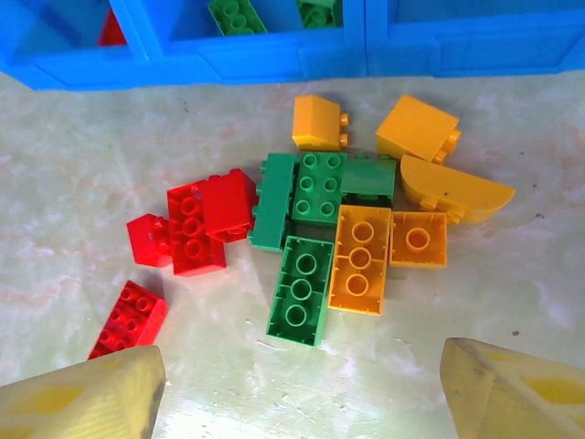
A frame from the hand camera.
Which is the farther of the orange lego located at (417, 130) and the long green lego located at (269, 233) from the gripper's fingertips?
The orange lego.
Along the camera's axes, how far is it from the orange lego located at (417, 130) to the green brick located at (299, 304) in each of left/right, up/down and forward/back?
Left: 7.1 cm; down: 10.7 cm; forward: 1.0 cm.
